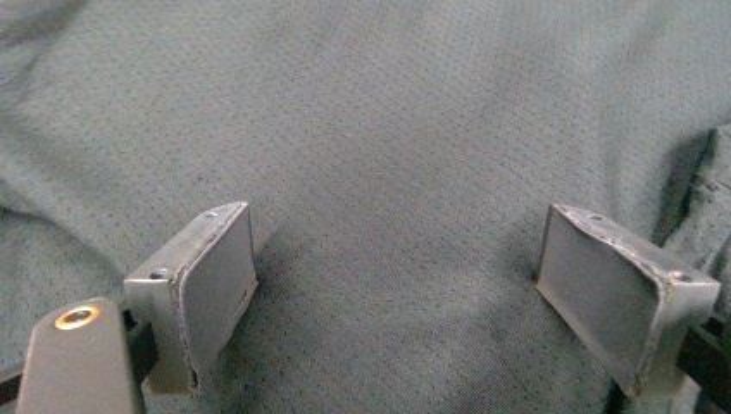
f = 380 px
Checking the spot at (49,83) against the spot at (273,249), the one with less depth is the spot at (273,249).
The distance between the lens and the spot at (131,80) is 15.4 cm.
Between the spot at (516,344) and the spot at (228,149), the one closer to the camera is the spot at (516,344).
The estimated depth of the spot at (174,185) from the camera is 13.9 cm.
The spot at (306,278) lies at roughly 13.0 cm from the camera.
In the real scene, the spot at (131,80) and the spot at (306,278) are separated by 11.1 cm, point to point.
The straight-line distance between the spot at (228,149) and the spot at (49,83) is 8.5 cm.
